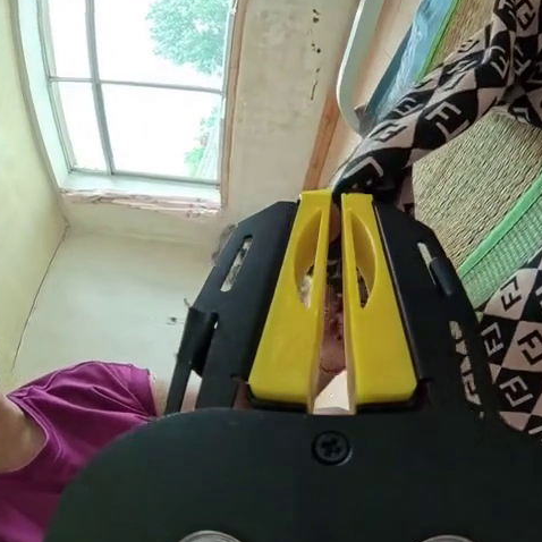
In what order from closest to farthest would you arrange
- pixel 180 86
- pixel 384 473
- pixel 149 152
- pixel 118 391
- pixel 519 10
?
1. pixel 384 473
2. pixel 519 10
3. pixel 118 391
4. pixel 180 86
5. pixel 149 152

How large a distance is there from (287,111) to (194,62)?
3.016ft

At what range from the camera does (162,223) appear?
3.743 m

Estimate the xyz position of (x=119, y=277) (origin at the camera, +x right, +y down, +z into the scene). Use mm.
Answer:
(-1707, 122, 3473)

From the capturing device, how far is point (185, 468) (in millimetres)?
51

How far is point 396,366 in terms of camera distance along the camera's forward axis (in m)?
0.066

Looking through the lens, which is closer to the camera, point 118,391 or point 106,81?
point 118,391

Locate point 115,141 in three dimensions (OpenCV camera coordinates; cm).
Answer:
(-169.4, -126.0, 300.7)

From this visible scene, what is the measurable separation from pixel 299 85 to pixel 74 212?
306.2cm

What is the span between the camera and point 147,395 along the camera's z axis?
561mm

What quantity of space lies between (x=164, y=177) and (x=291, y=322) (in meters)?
3.710

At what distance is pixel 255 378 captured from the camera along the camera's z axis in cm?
6.9

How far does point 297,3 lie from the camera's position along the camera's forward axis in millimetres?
1708

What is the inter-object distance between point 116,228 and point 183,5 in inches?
106.39

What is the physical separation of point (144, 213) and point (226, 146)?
1.381 metres

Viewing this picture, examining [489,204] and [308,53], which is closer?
[489,204]

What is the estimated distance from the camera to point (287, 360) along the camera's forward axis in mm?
71

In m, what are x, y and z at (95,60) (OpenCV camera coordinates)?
(-1.653, -1.711, 2.223)

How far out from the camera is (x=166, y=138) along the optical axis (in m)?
2.992

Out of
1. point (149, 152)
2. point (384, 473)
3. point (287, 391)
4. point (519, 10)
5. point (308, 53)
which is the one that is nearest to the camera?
point (384, 473)

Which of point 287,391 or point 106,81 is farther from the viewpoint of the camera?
point 106,81

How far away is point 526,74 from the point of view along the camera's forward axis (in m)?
0.174

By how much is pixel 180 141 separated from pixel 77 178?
1428 millimetres
